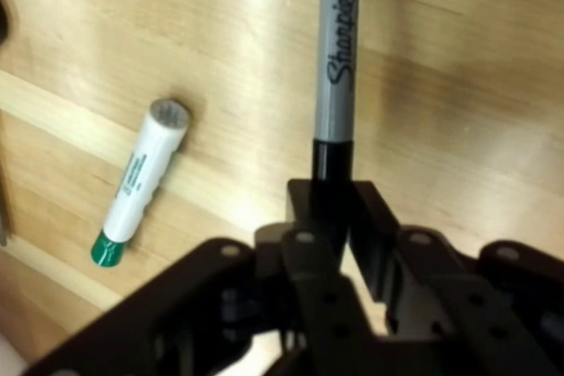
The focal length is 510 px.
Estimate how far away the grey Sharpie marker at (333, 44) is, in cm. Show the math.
Actual size ≈ 1.1 cm
Edges: (319, 44), (356, 46)
Size in the image = √((356 − 319)² + (46 − 44)²) = 37 px
Depth = focal length × actual size ÷ size in the image = 510 × 1.1 ÷ 37 = 15.2 cm
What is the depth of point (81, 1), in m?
0.22
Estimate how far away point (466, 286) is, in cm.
10.0
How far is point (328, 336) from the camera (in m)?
0.09
